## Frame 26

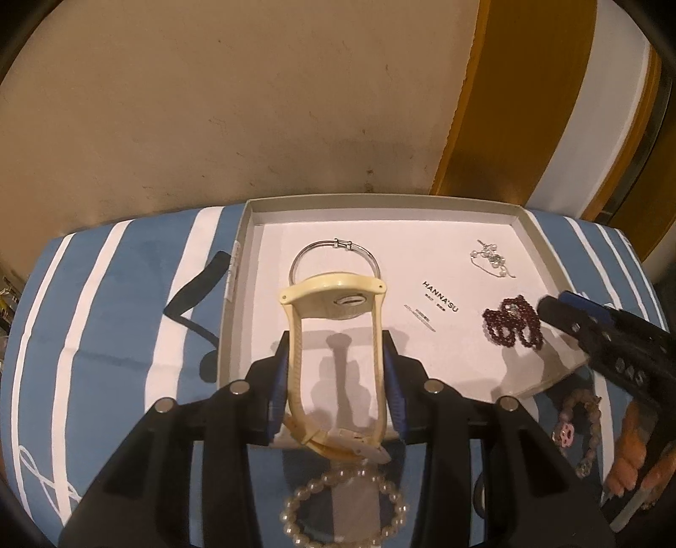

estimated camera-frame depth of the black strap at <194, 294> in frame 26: 18.7 cm
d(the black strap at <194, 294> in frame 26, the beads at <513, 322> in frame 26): 26.2 cm
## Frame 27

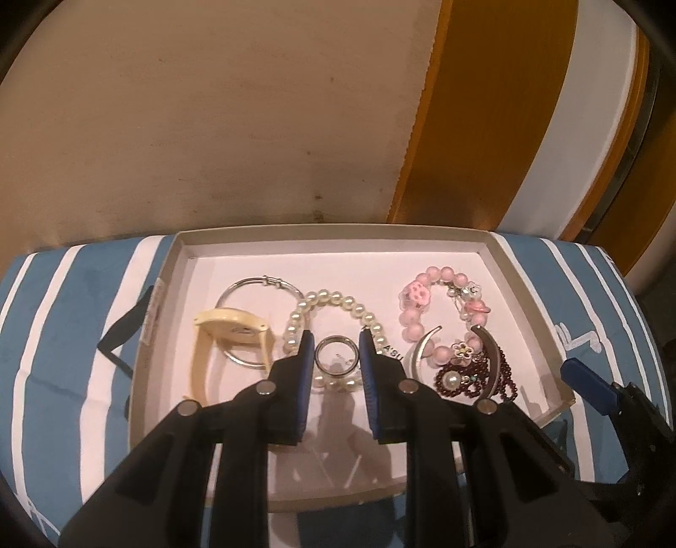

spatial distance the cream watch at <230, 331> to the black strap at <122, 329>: 10.7 cm
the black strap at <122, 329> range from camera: 14.9 cm
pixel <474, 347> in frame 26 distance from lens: 17.1 cm
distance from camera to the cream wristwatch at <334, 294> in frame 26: 11.1 cm
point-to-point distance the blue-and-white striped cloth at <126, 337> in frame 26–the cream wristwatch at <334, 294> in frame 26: 18.5 cm
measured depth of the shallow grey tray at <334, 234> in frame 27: 21.4 cm
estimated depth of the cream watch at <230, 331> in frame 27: 13.9 cm
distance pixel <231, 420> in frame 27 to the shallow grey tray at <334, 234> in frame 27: 17.2 cm
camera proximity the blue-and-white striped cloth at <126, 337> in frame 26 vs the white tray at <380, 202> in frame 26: The blue-and-white striped cloth
